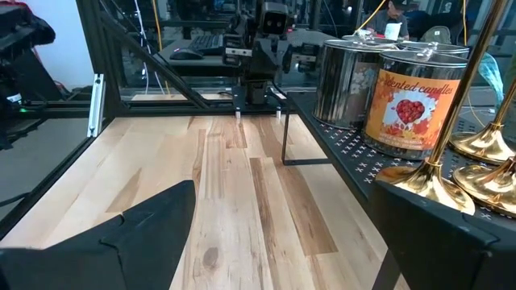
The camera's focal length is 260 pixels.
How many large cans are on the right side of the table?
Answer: Two cans
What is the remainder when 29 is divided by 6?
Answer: The remainder is 5, because 6 times 4 is 24 and 29 minus 24 is 5.
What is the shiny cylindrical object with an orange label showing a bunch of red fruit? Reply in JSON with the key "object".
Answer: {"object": "metal can"}
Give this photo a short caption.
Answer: Robot workspace with a wooden tabletop
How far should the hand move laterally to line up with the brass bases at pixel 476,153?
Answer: 19.9 centimetres right
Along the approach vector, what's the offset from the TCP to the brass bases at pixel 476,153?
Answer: approx. 14.0 centimetres
